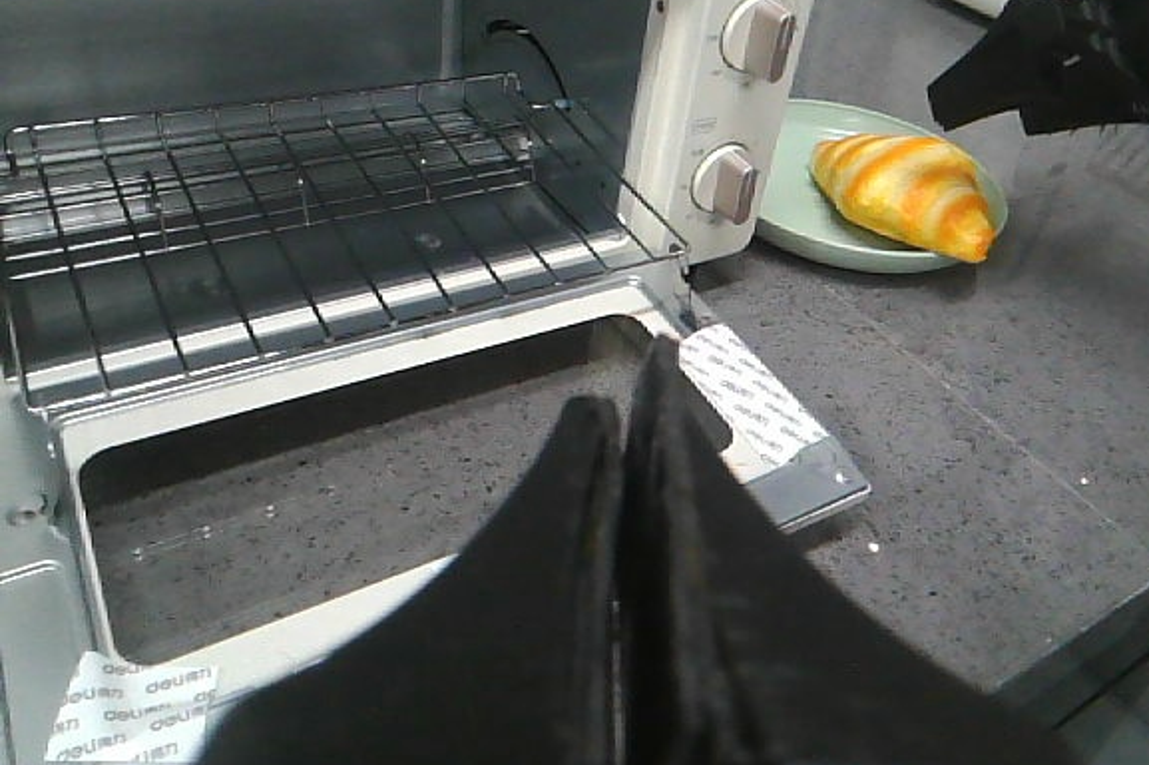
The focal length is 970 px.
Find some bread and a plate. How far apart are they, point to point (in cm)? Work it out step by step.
Bread: pixel (909, 188), depth ≈ 54.1 cm
Plate: pixel (799, 222), depth ≈ 58.5 cm
Difference in the image plane ≈ 5.6 cm
Depth difference = 58.5 - 54.1 = 4.4 cm
Distance = sqrt(difference in the image plane^2 + depth difference^2) = sqrt(5.6^2 + 4.4^2) = 7.1 cm
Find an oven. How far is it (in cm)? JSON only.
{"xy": [387, 114], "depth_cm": 56.6}
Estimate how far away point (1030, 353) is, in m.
0.517
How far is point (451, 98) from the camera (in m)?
0.580
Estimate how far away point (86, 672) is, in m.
0.266
